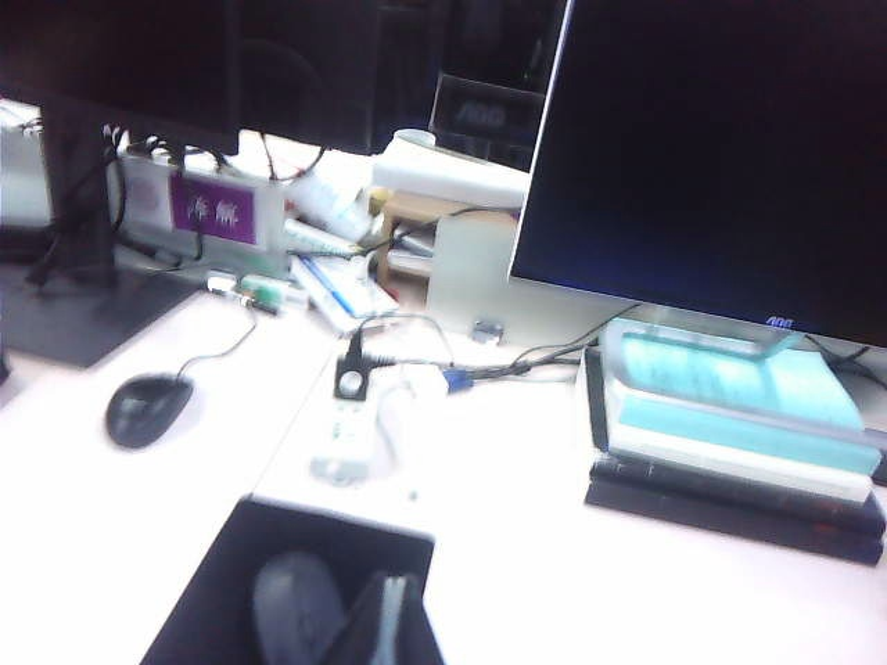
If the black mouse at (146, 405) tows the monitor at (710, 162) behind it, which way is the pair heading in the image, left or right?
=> left
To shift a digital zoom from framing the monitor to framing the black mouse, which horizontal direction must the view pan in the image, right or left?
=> left
